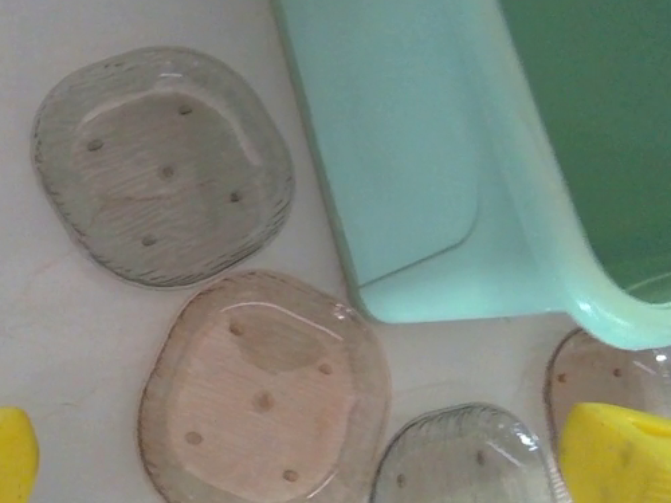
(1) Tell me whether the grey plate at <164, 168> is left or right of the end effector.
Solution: left
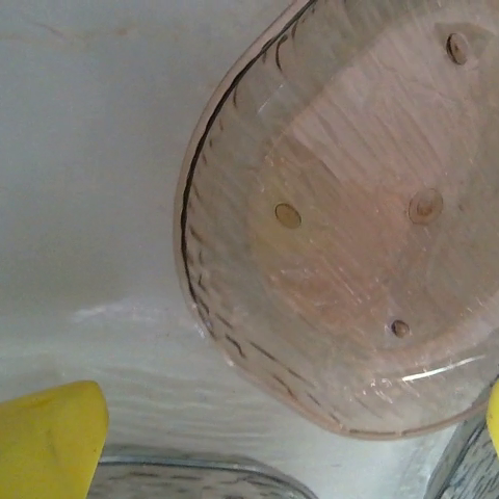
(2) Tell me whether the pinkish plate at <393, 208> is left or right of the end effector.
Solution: right
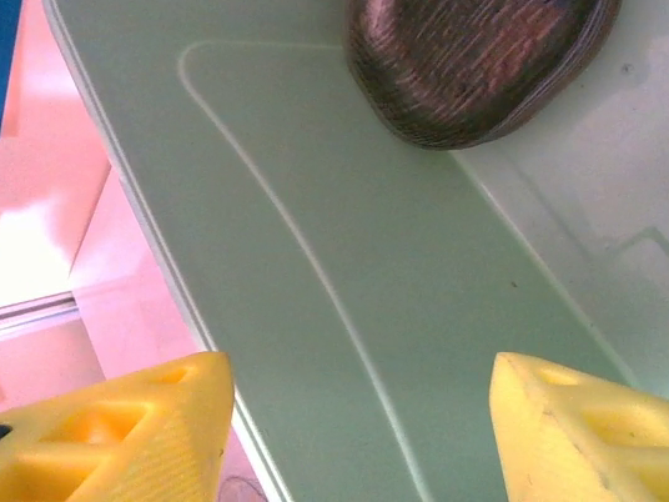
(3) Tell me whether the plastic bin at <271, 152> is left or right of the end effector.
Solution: left
